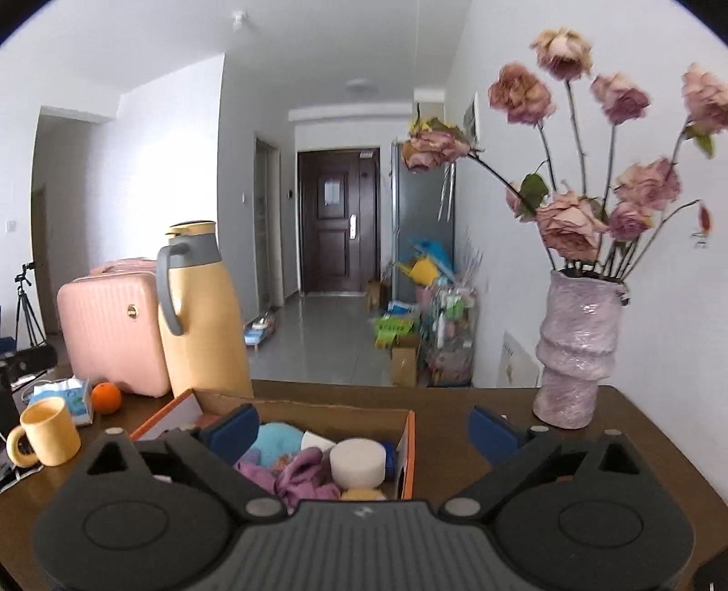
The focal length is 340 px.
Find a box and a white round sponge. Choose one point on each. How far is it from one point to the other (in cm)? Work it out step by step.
Box: pixel (406, 447), depth ≈ 35.3 cm
White round sponge: pixel (357, 463), depth ≈ 33.1 cm
Difference across the image ≈ 5.4 cm
Depth difference = 35.3 − 33.1 = 2.2 cm
Distance = √(difference across the image² + depth difference²) = √(5.4² + 2.2²) = 5.8 cm
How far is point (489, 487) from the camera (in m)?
0.067
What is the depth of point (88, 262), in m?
2.745
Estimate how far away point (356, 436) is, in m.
0.429
